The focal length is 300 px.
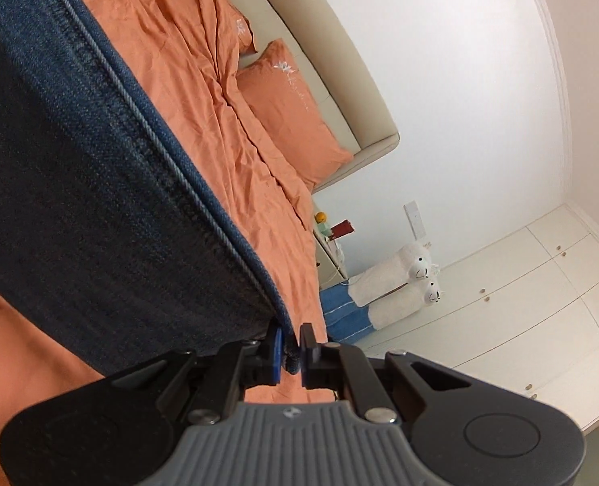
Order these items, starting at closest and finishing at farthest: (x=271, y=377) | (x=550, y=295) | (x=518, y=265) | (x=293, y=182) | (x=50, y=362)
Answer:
(x=271, y=377) < (x=50, y=362) < (x=293, y=182) < (x=550, y=295) < (x=518, y=265)

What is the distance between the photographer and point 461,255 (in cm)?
214.7

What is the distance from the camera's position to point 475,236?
6.691 feet

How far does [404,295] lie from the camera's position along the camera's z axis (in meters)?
1.781

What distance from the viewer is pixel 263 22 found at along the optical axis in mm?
1091

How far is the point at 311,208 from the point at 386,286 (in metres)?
0.786

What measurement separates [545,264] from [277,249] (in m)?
2.080

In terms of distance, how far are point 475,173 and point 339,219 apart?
3.232ft

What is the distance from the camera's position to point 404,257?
1.667m

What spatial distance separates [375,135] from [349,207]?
487mm

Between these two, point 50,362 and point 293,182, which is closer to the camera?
point 50,362

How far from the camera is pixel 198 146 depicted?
61.7 centimetres

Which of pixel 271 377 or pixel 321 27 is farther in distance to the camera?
pixel 321 27

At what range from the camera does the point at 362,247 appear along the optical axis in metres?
2.014

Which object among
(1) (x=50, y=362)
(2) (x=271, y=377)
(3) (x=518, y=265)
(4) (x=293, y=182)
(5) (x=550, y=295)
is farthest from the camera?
(3) (x=518, y=265)

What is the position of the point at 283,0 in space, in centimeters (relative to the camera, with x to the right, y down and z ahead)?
(-6.7, -113.6, 105.7)

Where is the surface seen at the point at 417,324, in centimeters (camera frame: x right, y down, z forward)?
(85.7, 57.9, 199.6)

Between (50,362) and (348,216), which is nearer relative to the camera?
(50,362)

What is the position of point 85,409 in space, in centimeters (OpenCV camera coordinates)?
(-4.8, 3.7, 4.7)

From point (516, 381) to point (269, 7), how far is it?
7.824ft

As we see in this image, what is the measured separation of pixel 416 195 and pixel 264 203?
1343 mm

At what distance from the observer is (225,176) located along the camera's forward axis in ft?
2.207

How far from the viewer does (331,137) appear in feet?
4.408
